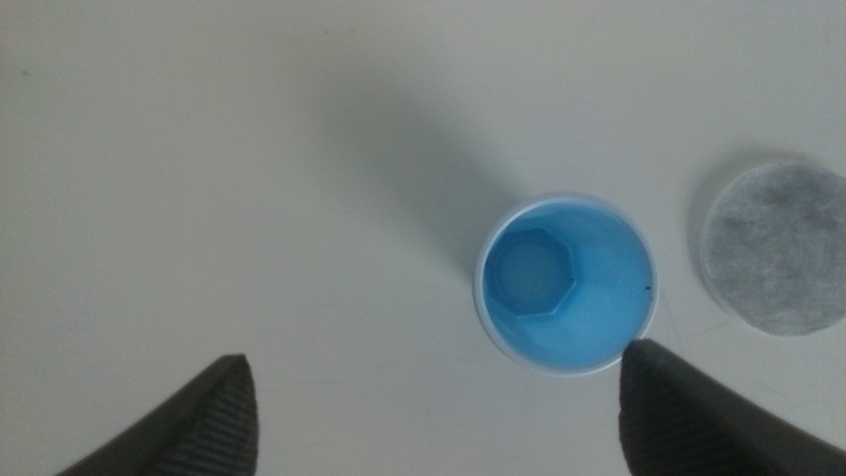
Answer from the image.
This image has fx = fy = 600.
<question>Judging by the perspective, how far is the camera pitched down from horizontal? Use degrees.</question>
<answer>~87°</answer>
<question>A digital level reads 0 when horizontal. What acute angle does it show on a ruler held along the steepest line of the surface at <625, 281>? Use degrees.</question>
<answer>~82°</answer>
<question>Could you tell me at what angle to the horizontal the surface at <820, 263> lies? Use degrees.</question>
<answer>~2°</answer>
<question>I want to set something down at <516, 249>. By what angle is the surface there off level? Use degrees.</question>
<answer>~2°</answer>
